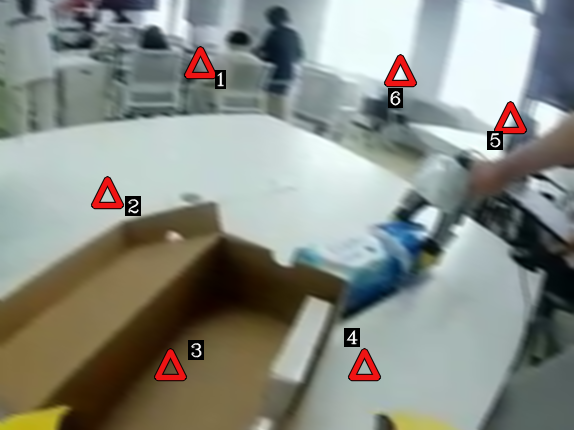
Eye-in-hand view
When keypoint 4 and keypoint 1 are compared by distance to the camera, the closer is keypoint 4.
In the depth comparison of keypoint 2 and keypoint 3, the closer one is keypoint 3.
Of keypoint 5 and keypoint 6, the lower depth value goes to keypoint 5.
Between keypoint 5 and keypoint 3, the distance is 5.27 meters.
